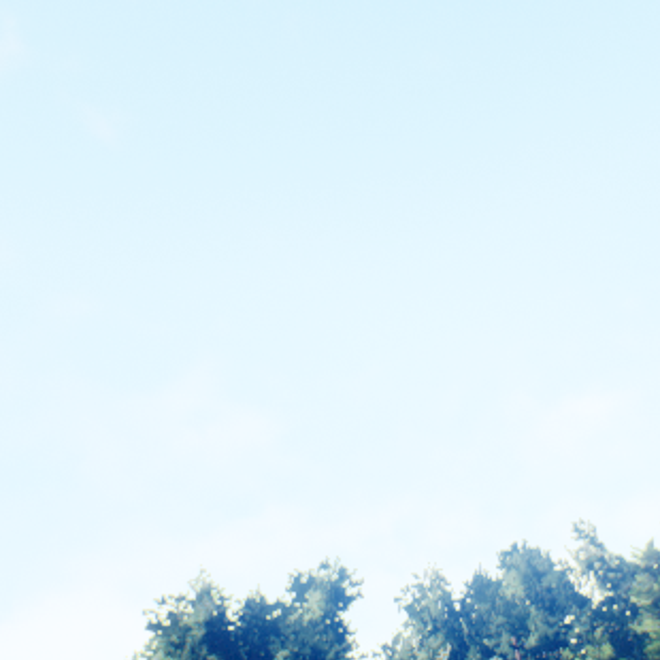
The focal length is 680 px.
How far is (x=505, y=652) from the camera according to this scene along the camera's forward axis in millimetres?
61969

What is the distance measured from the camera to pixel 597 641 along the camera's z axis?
173 feet

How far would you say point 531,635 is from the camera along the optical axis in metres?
55.6

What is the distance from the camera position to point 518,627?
59.1m

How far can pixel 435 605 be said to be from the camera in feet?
215

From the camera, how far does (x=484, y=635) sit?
6333 cm

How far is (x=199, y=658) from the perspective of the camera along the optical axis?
46438mm

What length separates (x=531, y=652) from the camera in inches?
2170

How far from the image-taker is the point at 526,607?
59.8m
